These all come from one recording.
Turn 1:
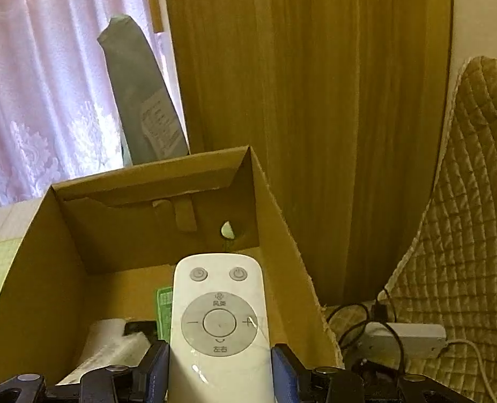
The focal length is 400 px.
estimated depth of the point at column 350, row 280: 905 mm
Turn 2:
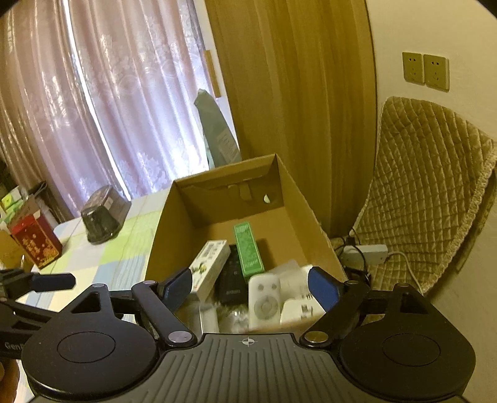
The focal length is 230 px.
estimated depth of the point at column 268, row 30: 480 mm
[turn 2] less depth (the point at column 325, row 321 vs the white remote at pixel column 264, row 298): The point at column 325, row 321
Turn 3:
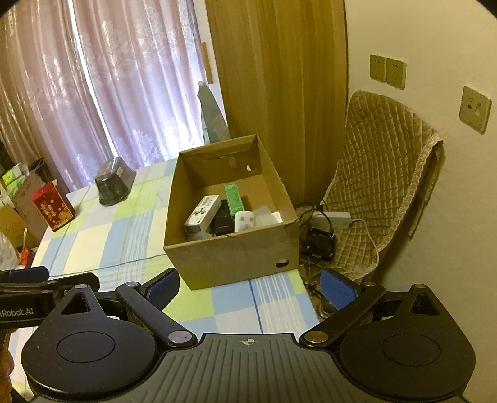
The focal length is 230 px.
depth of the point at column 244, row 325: 356 mm
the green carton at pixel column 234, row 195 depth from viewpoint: 523 mm
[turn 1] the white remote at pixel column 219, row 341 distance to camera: 136 mm
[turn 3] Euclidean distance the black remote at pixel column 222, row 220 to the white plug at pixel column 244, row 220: 81 mm
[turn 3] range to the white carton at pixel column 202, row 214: 475 mm
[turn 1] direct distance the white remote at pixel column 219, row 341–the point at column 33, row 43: 1438 mm
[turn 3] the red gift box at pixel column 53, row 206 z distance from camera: 575 mm
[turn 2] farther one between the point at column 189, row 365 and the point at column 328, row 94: The point at column 328, row 94
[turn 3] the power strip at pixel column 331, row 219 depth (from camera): 861 mm
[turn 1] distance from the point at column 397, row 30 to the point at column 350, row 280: 562 mm
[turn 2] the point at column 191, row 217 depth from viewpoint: 490 mm
